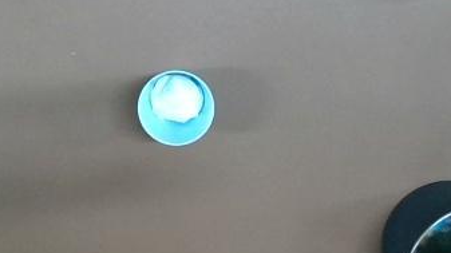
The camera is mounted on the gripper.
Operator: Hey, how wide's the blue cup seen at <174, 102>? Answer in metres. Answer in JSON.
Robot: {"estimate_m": 0.084}
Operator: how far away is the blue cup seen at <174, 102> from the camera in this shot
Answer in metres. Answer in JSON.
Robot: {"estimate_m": 0.593}
